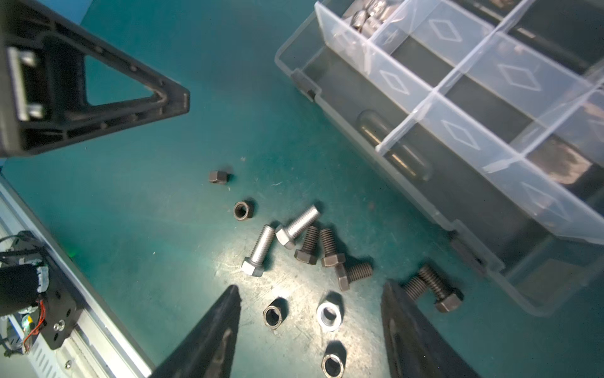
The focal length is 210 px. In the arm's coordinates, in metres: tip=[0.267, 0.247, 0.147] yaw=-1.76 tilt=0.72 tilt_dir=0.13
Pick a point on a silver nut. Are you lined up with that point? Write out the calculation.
Silver nut: pixel (328, 316)
Where the gripper would land if lowered vertically: (333, 265)
Error right in the image ≈ -0.009 m
Error up in the image ≈ -0.049 m
Image right, in the arm's axes = (cos(yaw), sin(yaw)) = (cos(-1.76), sin(-1.76)) = (-0.188, -0.982)
Image up, in the arm's axes = (-sin(yaw), cos(yaw)) = (0.982, -0.188)
Move = error right × image right + error up × image up = -0.009 × (-0.188, -0.982) + (-0.049) × (0.982, -0.188) = (-0.046, 0.018) m
New position = tip + move = (0.267, 0.247) + (-0.046, 0.018) = (0.221, 0.265) m
Distance to move = √((-0.046)² + 0.018²) = 0.049 m
Lined up (within 0.02 m)? 0.049 ≥ 0.02, so no
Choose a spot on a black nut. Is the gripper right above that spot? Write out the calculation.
Black nut: pixel (243, 210)
Where the gripper would land if lowered vertically: (333, 265)
Error right in the image ≈ -0.113 m
Error up in the image ≈ 0.053 m
Image right, in the arm's axes = (cos(yaw), sin(yaw)) = (cos(-1.76), sin(-1.76)) = (-0.188, -0.982)
Image up, in the arm's axes = (-sin(yaw), cos(yaw)) = (0.982, -0.188)
Move = error right × image right + error up × image up = -0.113 × (-0.188, -0.982) + 0.053 × (0.982, -0.188) = (0.073, 0.101) m
New position = tip + move = (0.267, 0.247) + (0.073, 0.101) = (0.340, 0.348) m
Distance to move = √(0.073² + 0.101²) = 0.125 m
Lined up (within 0.02 m)? 0.125 ≥ 0.02, so no
